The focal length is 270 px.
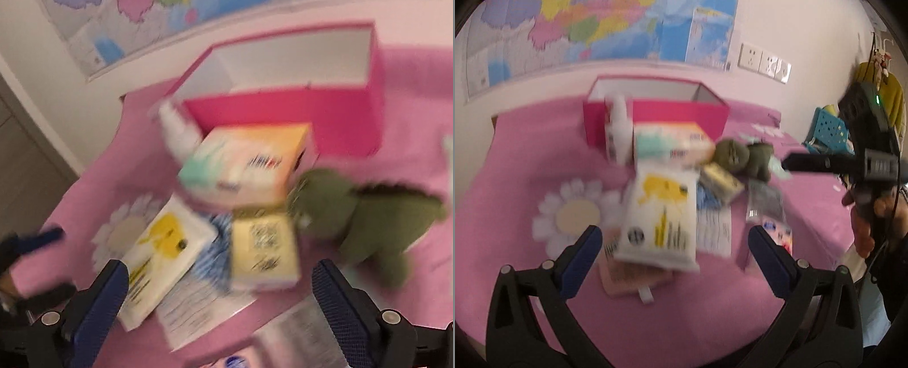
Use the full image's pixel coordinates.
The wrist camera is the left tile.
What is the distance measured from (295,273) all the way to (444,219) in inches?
4.66

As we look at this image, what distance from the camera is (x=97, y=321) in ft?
0.244

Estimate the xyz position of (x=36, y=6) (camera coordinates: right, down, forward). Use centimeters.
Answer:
(-60.8, -58.2, 56.6)

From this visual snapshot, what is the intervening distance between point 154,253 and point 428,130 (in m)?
0.332

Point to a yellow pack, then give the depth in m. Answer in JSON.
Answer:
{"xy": [263, 250], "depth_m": 0.210}

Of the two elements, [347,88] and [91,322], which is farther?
[347,88]

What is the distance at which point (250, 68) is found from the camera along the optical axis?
44.1 centimetres

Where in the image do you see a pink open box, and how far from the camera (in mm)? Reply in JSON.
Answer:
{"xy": [289, 110], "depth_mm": 263}

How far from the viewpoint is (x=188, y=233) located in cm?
24.5

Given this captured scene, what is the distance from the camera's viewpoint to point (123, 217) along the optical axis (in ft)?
1.219

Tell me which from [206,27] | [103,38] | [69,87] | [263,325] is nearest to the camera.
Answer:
[263,325]

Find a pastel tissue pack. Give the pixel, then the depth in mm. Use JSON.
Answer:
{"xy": [246, 163], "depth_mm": 254}

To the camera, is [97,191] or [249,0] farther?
[97,191]

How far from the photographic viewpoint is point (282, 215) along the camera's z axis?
0.230m

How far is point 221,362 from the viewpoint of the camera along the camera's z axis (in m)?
0.157

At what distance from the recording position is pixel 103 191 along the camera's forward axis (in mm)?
453

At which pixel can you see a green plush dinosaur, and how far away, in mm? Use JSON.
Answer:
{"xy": [364, 219], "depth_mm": 172}

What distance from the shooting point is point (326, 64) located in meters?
0.366

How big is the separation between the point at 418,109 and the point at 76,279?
51.5cm

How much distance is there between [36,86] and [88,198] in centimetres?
97.4

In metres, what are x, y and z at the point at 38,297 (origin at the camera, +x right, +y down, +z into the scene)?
(-0.128, 0.077, 0.139)
